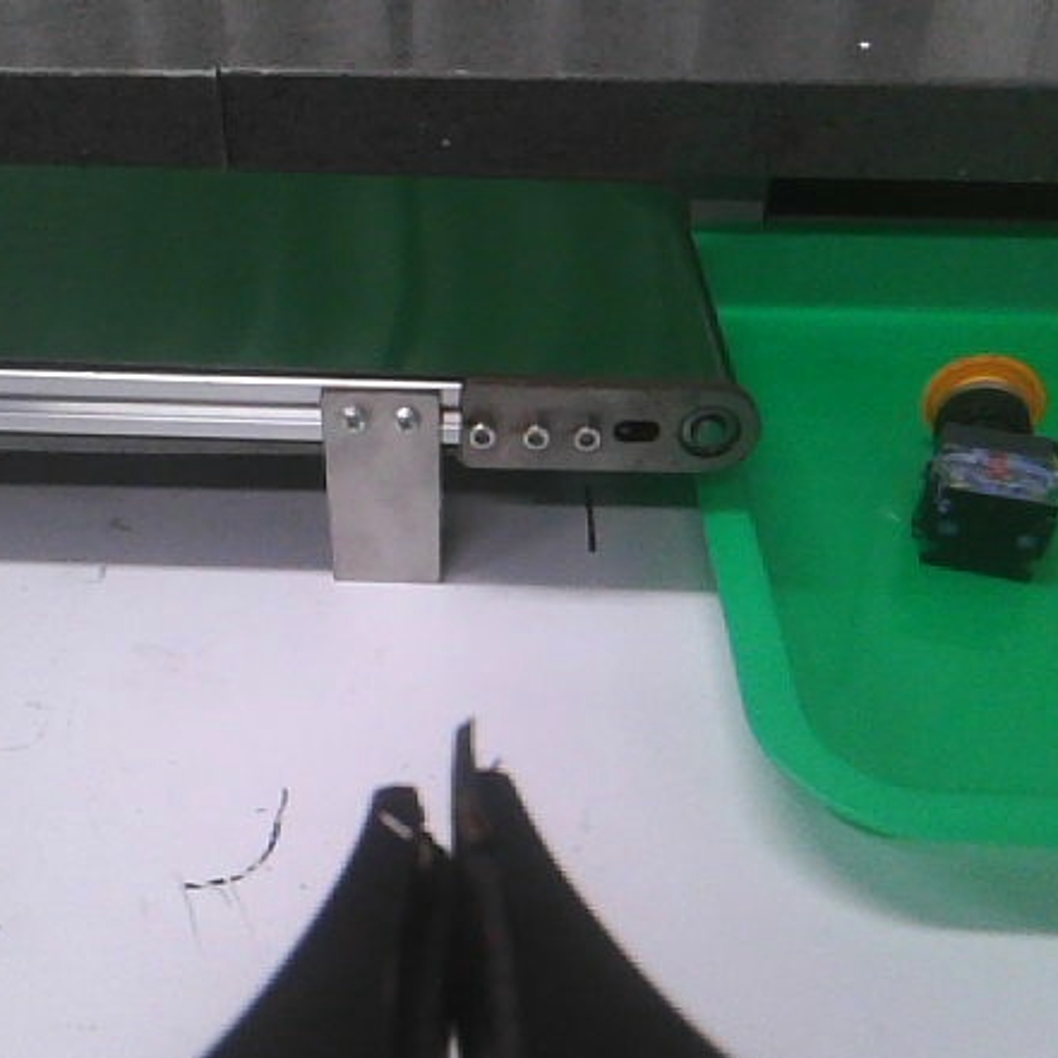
Width-wise, the metal bracket at pixel (x=380, y=433) comes in at 3.3 cm.
